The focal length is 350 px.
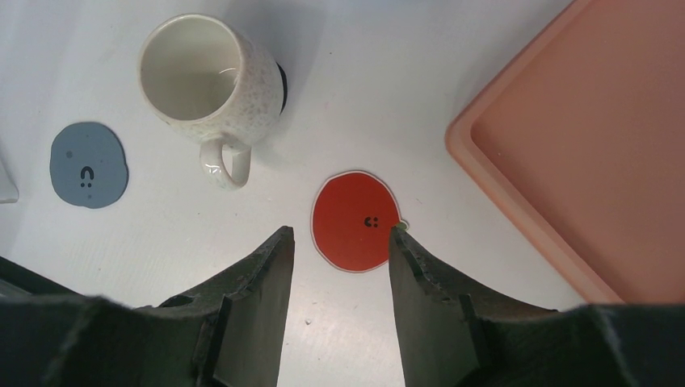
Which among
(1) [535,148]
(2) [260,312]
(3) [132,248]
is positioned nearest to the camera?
(2) [260,312]

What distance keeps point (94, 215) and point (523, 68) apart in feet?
1.332

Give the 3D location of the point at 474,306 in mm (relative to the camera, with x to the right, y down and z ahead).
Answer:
(26, 23, 69)

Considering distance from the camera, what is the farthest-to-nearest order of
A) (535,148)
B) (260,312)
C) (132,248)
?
(132,248), (535,148), (260,312)

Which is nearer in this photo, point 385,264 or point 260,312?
point 260,312

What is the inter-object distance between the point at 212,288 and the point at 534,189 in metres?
0.267

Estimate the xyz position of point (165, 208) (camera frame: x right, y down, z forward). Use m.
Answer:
(-0.172, 0.014, 0.331)

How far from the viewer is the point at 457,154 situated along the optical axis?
28.0 centimetres

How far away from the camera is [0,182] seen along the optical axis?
348 mm

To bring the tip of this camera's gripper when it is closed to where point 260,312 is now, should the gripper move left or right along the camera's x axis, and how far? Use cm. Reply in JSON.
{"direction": "left", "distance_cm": 1.9}

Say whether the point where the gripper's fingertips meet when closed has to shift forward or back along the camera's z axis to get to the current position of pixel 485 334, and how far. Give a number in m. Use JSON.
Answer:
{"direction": "back", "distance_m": 0.099}

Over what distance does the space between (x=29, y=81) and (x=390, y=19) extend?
365 millimetres

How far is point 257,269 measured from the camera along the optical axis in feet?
0.311

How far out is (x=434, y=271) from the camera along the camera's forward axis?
0.096m

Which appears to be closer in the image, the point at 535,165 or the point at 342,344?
the point at 535,165

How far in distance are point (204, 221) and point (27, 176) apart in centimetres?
19.8

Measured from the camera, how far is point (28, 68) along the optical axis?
35.0 cm

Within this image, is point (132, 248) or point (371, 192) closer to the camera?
point (371, 192)

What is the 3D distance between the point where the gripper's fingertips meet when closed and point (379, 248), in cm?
16.1

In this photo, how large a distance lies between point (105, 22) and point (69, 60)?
0.054m

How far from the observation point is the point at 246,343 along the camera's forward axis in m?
0.073

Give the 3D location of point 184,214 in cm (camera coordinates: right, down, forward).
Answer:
(-15.2, 2.0, 32.8)

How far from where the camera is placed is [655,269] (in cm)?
26.5

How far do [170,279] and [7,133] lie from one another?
230mm

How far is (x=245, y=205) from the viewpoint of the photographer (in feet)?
1.052

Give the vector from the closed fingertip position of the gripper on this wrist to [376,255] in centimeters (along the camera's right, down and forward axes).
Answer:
(2.9, 3.8, 15.5)

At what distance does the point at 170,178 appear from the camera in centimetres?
33.0
